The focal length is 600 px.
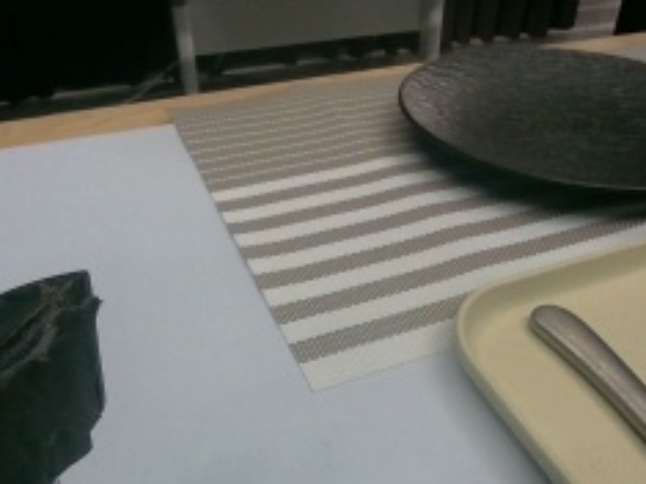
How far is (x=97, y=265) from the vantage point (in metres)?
0.272

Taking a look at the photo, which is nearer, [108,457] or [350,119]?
[108,457]

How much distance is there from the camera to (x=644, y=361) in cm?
21.4

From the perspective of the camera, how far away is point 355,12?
1.796 m

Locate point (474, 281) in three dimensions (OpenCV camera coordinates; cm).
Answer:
(6.6, 1.8, 25.9)

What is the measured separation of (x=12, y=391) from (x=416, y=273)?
21.2 cm

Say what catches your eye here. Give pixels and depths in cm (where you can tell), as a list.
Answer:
- round black plate [584,116]: 38.2 cm
- beige tray [636,303]: 24.0 cm
- pale blue sheet [72,262]
- striped placemat [361,226]: 29.5 cm

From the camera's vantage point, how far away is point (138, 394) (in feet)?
0.686

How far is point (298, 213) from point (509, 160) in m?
0.119

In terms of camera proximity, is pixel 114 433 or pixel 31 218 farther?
pixel 31 218

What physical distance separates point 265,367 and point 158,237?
0.338ft

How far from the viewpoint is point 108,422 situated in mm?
199

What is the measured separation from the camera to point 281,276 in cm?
26.2

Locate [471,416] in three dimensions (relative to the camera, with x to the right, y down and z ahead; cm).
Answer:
(5.1, 5.9, 19.9)

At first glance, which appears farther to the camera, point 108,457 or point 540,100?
point 540,100

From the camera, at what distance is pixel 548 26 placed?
2600 millimetres

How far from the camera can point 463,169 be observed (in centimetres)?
34.4

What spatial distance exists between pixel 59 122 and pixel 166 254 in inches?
8.99
